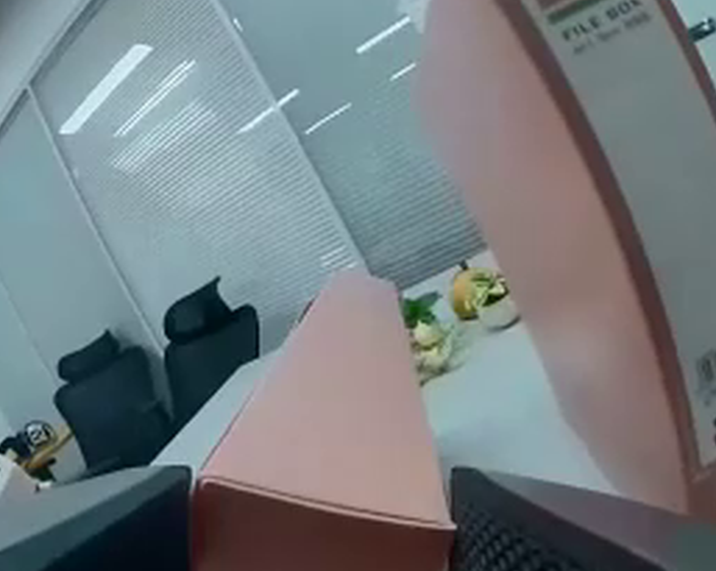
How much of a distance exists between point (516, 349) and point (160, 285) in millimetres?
1642

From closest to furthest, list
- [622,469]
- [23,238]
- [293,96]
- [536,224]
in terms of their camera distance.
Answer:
1. [536,224]
2. [622,469]
3. [293,96]
4. [23,238]

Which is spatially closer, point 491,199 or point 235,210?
point 491,199

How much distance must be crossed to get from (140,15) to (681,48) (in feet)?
6.260

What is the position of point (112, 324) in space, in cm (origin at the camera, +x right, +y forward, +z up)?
(-124.7, 193.6, -21.2)

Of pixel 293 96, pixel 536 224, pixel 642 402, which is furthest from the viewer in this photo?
pixel 293 96

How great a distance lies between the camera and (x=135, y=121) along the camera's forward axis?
154.1 centimetres

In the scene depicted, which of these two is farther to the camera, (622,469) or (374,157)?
(374,157)

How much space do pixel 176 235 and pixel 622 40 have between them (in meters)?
1.767

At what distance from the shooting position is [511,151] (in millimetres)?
179

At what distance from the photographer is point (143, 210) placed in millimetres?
1666

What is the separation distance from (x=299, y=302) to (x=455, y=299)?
37.43 inches

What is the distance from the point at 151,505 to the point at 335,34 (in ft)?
4.816

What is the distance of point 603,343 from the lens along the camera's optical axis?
183 mm

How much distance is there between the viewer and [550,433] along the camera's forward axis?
37.1 cm

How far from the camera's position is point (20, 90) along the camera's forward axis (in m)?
1.644

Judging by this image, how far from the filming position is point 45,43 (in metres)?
1.529

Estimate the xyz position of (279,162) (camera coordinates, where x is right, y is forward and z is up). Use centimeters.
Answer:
(-27.5, 143.9, 43.8)

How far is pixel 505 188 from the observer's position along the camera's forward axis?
0.217m

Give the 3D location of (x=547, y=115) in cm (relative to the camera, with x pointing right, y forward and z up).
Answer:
(6.2, 12.6, 5.4)

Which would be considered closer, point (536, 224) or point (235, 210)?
point (536, 224)

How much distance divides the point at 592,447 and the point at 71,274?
7.701 ft

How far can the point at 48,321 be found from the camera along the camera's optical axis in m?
2.101
